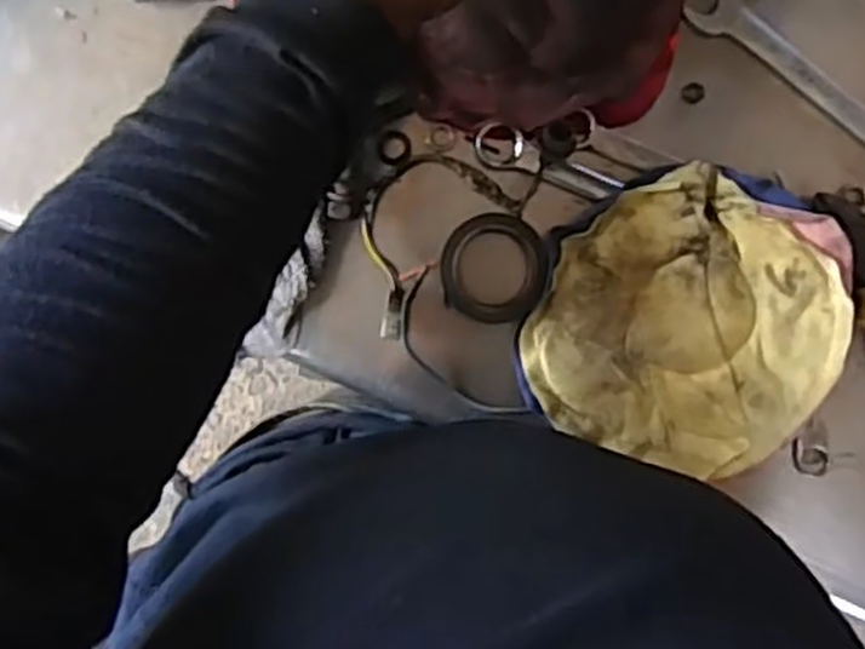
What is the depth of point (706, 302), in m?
0.445
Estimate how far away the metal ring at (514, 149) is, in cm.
46.3
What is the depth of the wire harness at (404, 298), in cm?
46.9
